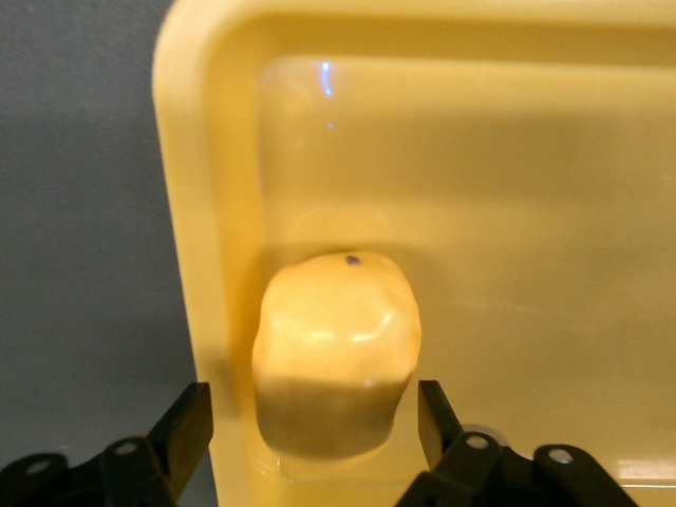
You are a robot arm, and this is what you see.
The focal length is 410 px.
Measured across, the yellow-tan potato at (337, 349) comes to 2.3 inches.
In this image, the depth of the yellow-tan potato at (337, 349) is roughly 5.2 inches.
Relative to the camera, the orange-yellow tray at (507, 160) sits at a depth of 5.9 inches.
